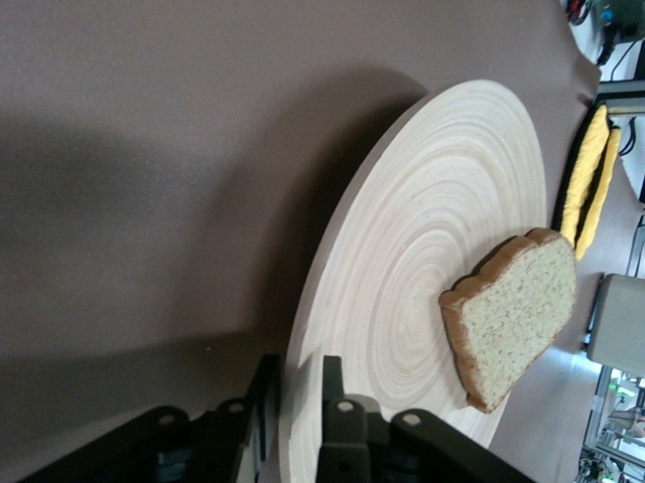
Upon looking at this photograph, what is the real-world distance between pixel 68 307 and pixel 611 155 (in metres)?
0.772

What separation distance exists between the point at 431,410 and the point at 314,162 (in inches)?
8.79

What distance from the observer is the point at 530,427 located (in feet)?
2.320

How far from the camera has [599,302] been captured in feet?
3.371

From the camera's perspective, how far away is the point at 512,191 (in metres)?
0.308

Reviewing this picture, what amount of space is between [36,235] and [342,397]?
105mm

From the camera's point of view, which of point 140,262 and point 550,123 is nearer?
point 140,262

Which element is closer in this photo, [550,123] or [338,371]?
[338,371]

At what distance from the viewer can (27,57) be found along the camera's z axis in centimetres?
10.6

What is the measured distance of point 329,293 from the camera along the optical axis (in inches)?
6.07

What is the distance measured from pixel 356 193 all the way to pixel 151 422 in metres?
0.102

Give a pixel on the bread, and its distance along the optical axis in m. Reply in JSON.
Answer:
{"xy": [514, 313], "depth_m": 0.320}

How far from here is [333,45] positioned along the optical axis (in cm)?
18.8

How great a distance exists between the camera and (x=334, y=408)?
118 mm

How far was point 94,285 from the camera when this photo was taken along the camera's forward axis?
12.8 centimetres

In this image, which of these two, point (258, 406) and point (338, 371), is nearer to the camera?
point (258, 406)

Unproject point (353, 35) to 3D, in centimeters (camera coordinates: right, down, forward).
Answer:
(1.4, -10.6, 19.6)

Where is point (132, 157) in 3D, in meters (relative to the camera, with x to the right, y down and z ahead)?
(-0.065, -0.030, 0.130)
